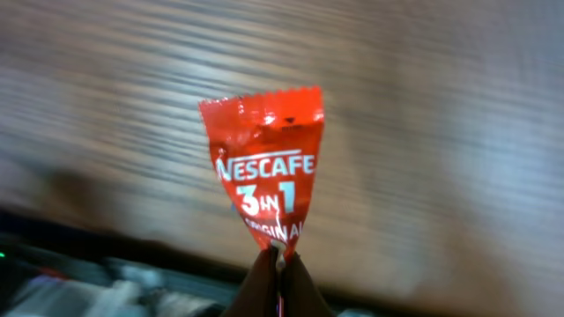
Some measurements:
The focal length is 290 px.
Is the spot at (161,246) further back in the scene than the spot at (424,63)?
yes
distance from camera to the spot at (61,147)?
approx. 19.2cm
Give me the range from the camera to the spot at (119,149).
approx. 18.2cm
How far back from the lens is the spot at (106,167)?
approx. 19.8cm
In terms of distance from the camera, does the spot at (317,55) exceed the spot at (129,80)?
no
What's the length of the vector from the spot at (161,246) to the spot at (106,167)?
approx. 10.1cm
